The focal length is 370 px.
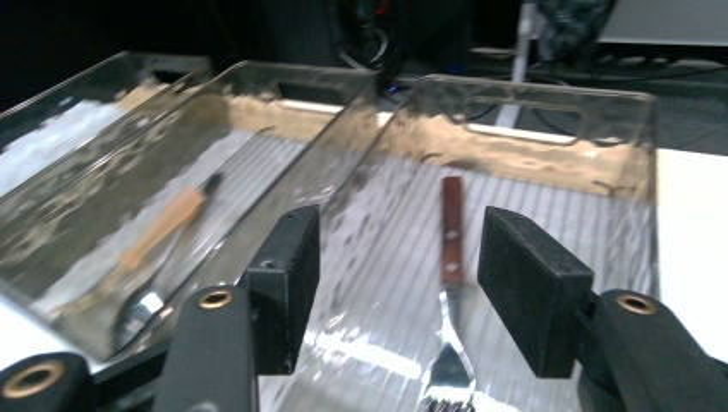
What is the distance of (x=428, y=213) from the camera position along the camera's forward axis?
0.946ft

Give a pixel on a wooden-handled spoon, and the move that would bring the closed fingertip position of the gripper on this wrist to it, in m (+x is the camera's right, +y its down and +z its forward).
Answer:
(162, 227), offset (-0.179, 0.012, 0.202)

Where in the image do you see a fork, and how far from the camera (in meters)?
(450, 249), 0.258 meters

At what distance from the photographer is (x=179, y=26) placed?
47.49 inches

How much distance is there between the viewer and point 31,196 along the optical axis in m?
0.27

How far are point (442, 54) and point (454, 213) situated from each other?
1401 millimetres

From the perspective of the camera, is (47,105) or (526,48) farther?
(526,48)

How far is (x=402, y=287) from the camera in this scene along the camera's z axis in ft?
0.81

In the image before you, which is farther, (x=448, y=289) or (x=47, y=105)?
(x=47, y=105)

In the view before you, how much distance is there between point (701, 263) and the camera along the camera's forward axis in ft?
0.77

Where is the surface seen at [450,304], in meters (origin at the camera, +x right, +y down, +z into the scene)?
(0.054, 0.062, 0.233)

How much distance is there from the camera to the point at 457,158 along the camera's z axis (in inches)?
12.61

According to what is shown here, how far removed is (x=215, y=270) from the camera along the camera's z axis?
19.4 centimetres

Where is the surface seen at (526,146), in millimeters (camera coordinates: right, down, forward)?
(127, -46, 291)

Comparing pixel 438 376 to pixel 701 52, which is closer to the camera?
pixel 438 376

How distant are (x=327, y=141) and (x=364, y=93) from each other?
0.06 meters

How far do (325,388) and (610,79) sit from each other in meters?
1.80

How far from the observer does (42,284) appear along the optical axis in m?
0.29

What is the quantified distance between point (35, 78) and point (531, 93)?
1.02m
